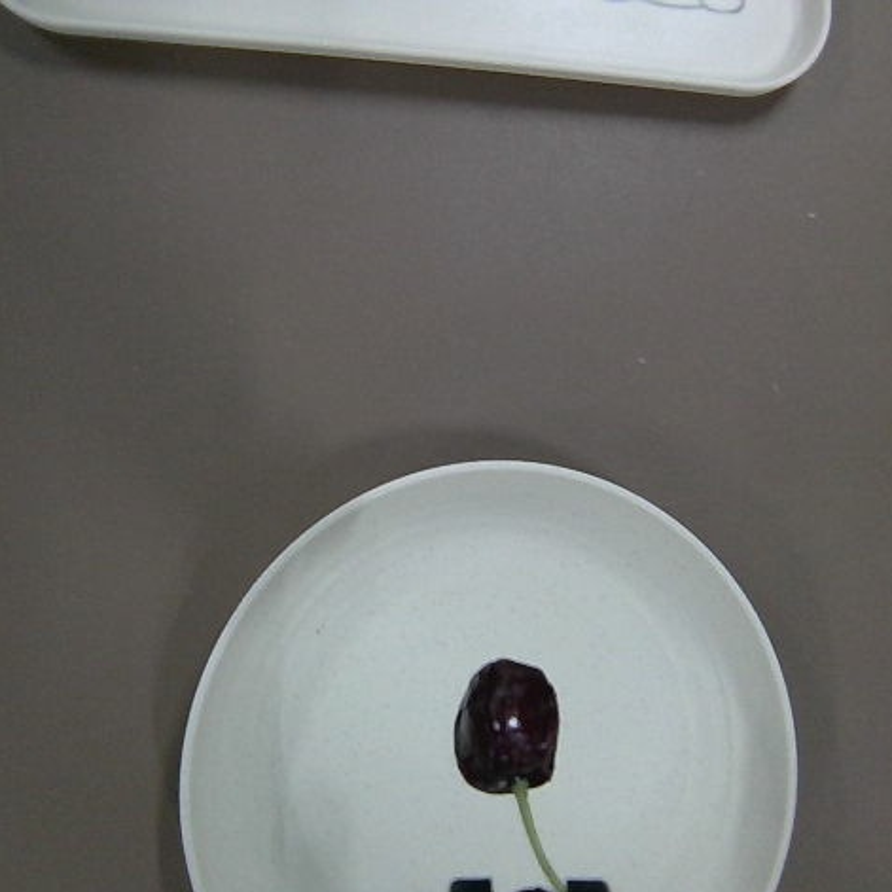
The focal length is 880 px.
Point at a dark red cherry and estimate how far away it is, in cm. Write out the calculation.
Position in the image: (508, 724)
Edges: (506, 660), (506, 790)
Size in pixels = 790 - 660 = 130 px
Physical size ≈ 2.5 cm
Distance from the camera = focal length · physical size / size in pixels = 880 · 2.5 / 130 = 16.9 cm
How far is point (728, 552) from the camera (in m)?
0.318
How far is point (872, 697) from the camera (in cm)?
32.1
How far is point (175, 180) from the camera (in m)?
0.302
